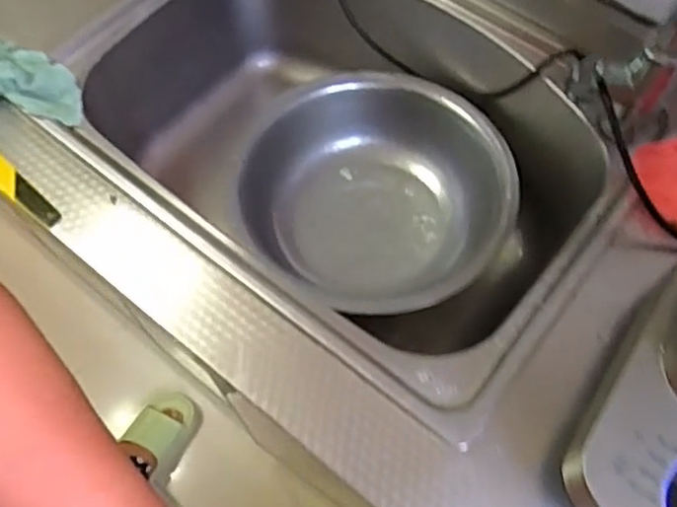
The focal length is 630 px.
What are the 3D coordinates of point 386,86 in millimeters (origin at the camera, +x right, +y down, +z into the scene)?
(59, -208, 787)

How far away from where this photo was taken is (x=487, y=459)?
0.48 metres

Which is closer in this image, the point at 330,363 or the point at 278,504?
the point at 330,363

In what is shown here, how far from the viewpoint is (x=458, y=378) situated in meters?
0.51

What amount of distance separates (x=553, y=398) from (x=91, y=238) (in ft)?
1.38

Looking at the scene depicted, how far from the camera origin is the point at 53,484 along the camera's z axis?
0.969 feet

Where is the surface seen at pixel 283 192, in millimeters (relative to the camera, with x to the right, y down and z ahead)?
(-69, -77, 801)

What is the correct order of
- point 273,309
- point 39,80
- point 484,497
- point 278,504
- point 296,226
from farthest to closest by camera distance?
point 278,504 > point 296,226 > point 39,80 > point 273,309 > point 484,497

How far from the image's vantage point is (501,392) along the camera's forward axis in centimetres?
50.3

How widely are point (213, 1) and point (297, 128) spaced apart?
19.6cm

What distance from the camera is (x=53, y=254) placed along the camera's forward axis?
0.58 meters

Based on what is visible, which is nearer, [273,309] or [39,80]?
[273,309]

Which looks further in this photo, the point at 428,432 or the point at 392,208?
the point at 392,208

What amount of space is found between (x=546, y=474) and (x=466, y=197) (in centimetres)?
38.2

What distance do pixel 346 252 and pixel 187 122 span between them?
27.2 cm

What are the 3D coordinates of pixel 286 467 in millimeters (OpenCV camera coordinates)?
(-99, 410, 1217)

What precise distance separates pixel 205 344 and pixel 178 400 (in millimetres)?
806

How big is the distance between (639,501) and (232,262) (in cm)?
35.8

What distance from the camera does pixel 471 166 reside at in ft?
2.55

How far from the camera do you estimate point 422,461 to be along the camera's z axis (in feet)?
1.58

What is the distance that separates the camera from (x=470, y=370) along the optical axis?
1.679 feet

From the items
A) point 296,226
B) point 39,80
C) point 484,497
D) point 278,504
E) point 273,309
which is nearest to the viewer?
point 484,497

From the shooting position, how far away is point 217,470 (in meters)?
1.25
